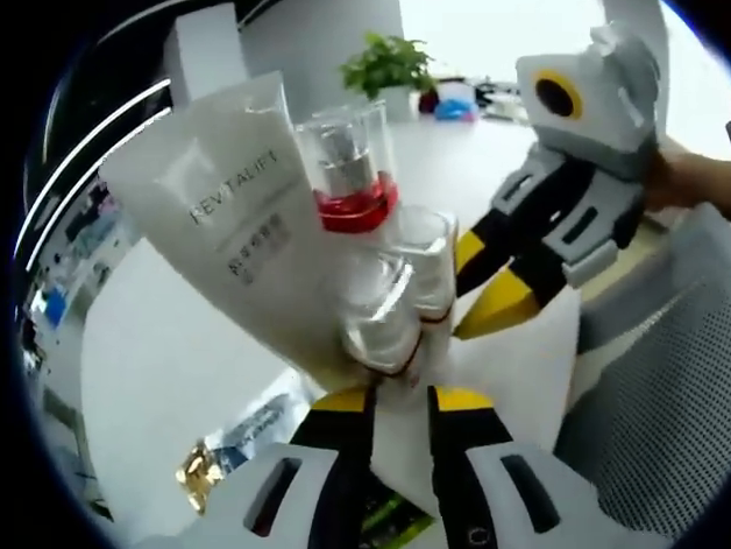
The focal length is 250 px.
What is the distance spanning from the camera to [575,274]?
0.080 m

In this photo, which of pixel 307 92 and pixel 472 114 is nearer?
pixel 472 114

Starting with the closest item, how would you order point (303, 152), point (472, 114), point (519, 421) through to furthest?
point (303, 152) → point (519, 421) → point (472, 114)

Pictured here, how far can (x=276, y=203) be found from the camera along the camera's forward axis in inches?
2.72

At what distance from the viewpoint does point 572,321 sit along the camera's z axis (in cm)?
15.8

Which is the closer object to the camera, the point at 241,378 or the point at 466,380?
the point at 466,380

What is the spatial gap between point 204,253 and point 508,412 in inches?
7.32

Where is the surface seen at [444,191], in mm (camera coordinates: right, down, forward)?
(113, -122, 335)

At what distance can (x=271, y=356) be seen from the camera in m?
0.205

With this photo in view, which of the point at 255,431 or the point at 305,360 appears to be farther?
the point at 255,431

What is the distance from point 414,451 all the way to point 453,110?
847mm

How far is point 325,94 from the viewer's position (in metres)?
2.092

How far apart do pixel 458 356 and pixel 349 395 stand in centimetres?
10.4

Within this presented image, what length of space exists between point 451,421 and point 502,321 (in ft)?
0.186

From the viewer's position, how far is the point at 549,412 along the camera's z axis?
118mm

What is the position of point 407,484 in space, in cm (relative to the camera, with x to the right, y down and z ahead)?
(2.3, 13.2, 11.3)

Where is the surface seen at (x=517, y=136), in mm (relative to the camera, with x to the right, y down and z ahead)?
(398, -379, 500)

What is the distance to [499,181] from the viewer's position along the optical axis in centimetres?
33.6

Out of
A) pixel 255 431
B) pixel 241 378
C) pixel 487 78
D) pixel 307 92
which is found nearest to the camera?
pixel 255 431

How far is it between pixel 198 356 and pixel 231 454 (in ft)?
0.402

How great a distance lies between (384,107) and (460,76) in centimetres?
41.2

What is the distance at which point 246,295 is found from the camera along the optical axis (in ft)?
0.212

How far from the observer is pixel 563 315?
16.4 centimetres
